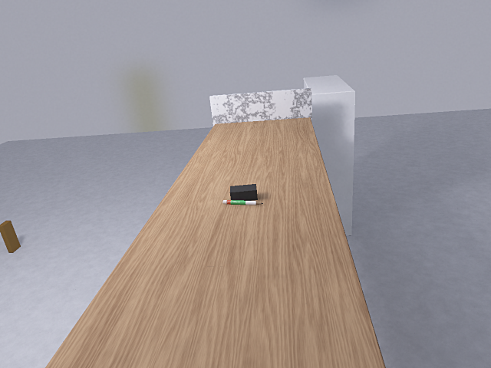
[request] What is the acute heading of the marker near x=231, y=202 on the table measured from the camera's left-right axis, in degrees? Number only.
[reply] 15
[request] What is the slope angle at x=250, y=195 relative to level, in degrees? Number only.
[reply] 89
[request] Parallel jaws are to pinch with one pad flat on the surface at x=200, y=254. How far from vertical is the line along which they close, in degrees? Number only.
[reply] 0
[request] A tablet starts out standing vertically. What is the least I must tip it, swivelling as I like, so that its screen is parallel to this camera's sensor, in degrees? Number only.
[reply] 23
